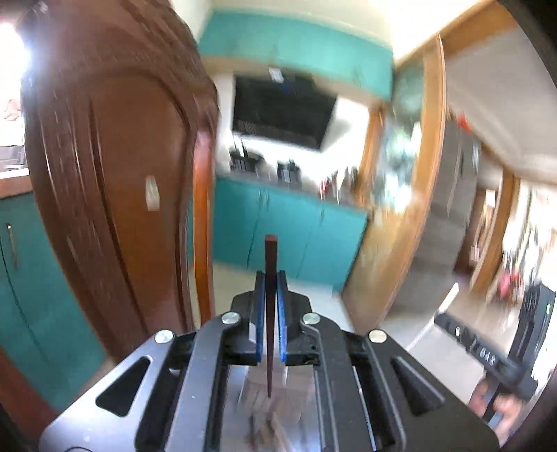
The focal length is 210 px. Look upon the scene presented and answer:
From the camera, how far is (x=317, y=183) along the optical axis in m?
2.122

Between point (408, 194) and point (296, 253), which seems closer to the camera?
point (408, 194)

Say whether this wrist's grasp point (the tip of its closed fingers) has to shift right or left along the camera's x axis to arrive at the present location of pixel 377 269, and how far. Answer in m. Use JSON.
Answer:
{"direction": "right", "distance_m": 0.790}

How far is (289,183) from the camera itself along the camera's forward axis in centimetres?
182.5

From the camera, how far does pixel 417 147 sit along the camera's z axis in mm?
1115

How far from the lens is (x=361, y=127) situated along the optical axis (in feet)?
6.530

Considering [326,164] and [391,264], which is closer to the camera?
[391,264]

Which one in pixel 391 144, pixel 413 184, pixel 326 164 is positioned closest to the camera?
pixel 413 184

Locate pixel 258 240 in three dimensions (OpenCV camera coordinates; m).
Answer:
(-0.084, 0.101, 1.742)

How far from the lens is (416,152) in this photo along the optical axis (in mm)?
1126

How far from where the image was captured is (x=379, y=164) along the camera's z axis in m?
1.753

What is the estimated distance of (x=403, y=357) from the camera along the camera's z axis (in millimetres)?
52

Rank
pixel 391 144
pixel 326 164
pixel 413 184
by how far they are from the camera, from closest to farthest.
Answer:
pixel 413 184 → pixel 391 144 → pixel 326 164

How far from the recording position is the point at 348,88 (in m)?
1.558

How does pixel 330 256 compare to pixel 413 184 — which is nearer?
pixel 413 184

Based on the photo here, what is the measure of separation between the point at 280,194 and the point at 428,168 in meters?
1.095

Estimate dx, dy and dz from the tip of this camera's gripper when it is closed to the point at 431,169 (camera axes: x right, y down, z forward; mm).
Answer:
(945, -376, 813)

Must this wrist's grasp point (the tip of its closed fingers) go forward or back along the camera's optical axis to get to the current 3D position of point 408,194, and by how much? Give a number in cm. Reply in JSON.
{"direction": "forward", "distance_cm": 105.3}

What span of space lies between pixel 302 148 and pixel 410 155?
43.28 inches

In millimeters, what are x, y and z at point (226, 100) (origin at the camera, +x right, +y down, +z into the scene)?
(-425, -1291, 1869)

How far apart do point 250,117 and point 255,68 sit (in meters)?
0.503

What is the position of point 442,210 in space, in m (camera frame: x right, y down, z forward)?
(1.556, -0.160, 1.454)

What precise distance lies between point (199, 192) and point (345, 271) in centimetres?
173.4

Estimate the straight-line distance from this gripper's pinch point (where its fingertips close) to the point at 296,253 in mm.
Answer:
1661

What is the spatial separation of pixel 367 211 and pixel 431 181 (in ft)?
2.470

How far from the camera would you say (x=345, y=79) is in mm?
1447

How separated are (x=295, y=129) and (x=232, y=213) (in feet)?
3.243
